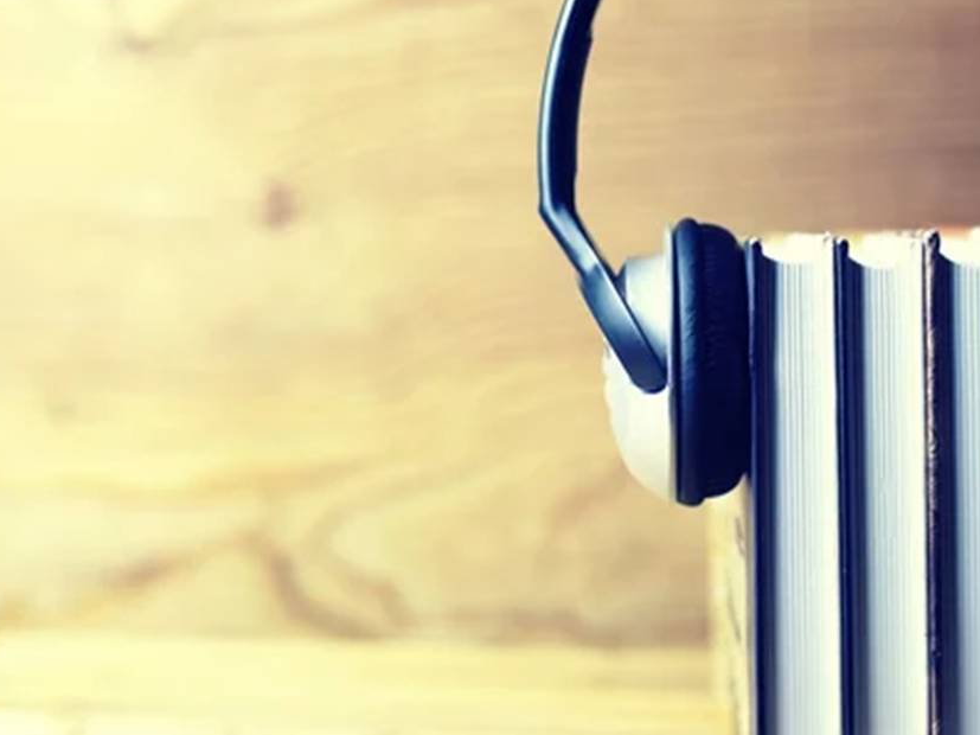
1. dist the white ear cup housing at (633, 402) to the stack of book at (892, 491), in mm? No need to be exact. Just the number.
69
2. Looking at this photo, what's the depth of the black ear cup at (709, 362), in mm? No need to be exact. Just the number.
568
